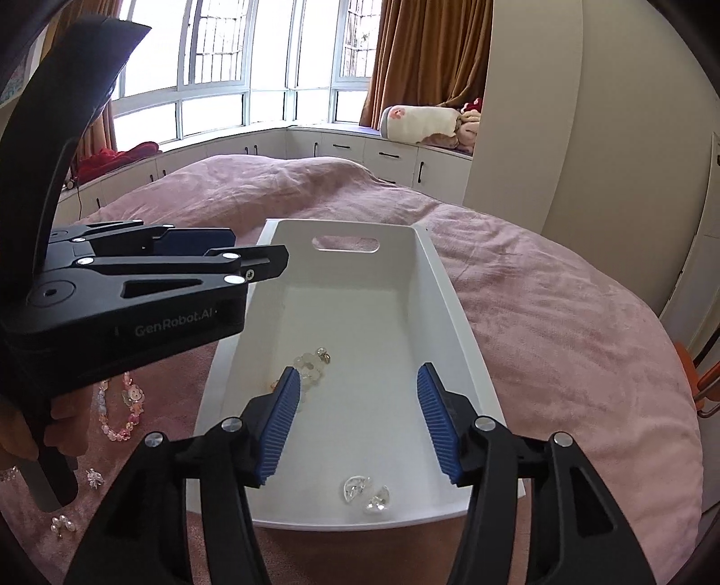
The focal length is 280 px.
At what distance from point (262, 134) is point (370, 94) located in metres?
0.900

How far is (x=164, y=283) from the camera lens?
0.224ft

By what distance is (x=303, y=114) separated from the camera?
2328 millimetres

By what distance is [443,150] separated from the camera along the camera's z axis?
1300mm

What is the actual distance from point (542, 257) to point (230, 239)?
56.1 centimetres

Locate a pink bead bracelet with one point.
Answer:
[119, 414]

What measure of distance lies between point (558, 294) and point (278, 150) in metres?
2.053

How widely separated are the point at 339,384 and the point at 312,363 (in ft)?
0.119

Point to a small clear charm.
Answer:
(93, 477)

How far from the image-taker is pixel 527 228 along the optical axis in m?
1.002

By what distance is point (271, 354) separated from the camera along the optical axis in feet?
0.880

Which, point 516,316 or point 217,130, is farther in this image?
point 217,130

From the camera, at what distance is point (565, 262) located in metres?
0.484

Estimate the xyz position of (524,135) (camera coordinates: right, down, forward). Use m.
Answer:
(0.651, -0.648, 0.810)

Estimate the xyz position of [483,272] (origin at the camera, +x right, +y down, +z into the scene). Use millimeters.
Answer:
(205, -43, 425)

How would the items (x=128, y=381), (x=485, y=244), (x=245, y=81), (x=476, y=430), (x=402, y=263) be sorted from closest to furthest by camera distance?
(x=476, y=430), (x=128, y=381), (x=402, y=263), (x=485, y=244), (x=245, y=81)

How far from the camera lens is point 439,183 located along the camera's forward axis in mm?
1418

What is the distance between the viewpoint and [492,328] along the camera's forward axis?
32.7cm

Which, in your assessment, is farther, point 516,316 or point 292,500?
point 516,316
